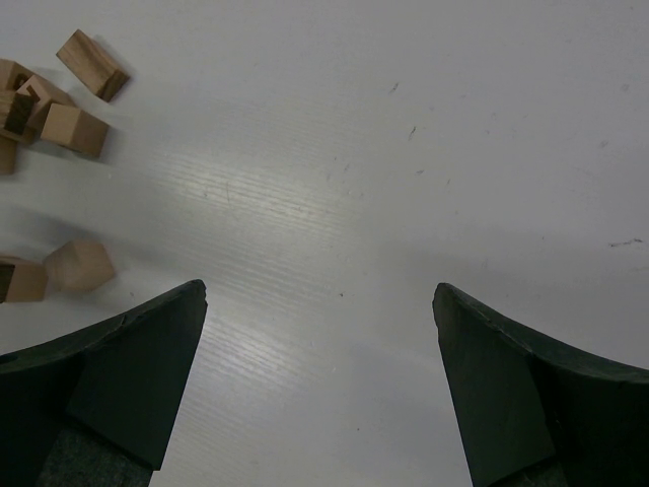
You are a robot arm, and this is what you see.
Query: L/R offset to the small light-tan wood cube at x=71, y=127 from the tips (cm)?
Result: 19.5 cm left
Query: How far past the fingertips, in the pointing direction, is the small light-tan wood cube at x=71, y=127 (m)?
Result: approx. 0.175 m
